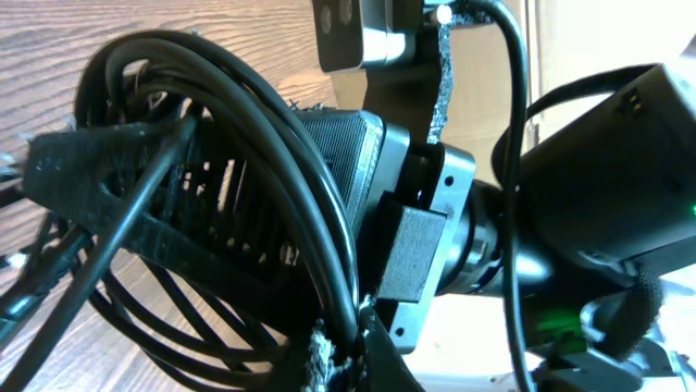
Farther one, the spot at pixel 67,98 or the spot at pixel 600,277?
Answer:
spot at pixel 67,98
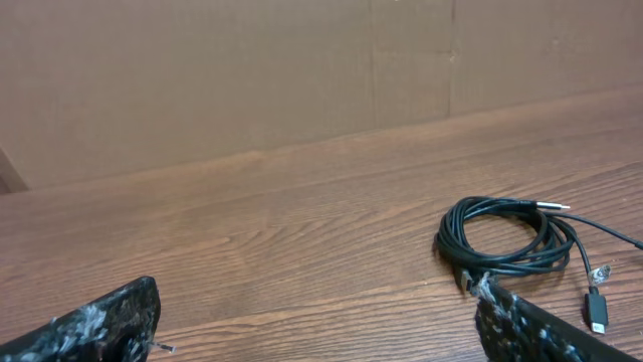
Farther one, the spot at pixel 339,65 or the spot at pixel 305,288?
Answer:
spot at pixel 339,65
